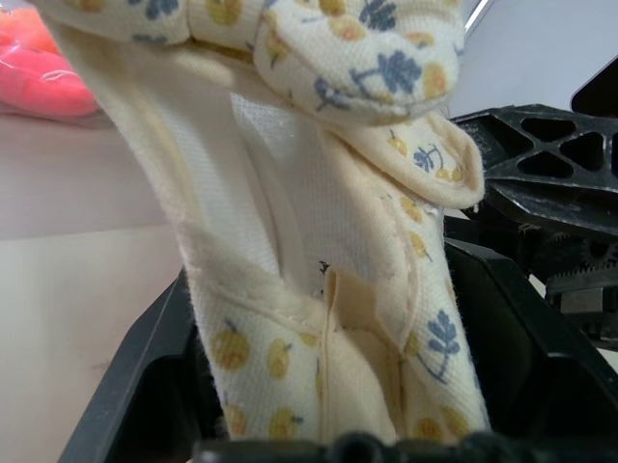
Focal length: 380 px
### Depth of the point at <430, 165> from the viewer?
75 mm.

### Is the point at <66, 278> nearer the camera than the point at <474, 271>, or is it the reverse?
The point at <474, 271>.

### The point at <48, 282> and the point at <519, 215>: distance?
240 mm.

### Which one is closer to the lens, the point at <31, 346> or the point at <200, 389>, in this image?
The point at <200, 389>.

